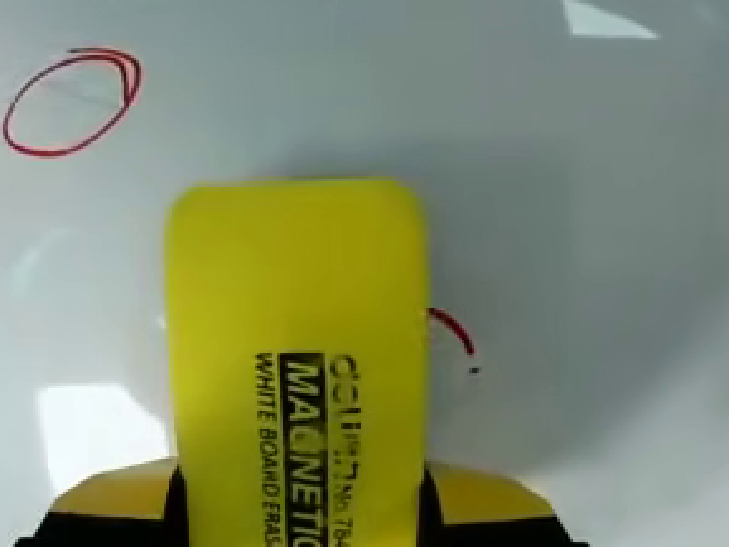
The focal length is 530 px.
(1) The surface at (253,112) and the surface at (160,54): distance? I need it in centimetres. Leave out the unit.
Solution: 3.1
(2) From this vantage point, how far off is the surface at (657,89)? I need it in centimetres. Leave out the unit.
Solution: 12.7
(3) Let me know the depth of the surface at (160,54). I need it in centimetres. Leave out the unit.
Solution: 12.3
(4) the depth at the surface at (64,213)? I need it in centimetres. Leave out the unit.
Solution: 12.2
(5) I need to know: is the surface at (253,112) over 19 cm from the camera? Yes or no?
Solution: No
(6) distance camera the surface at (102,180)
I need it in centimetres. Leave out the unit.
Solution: 12.2
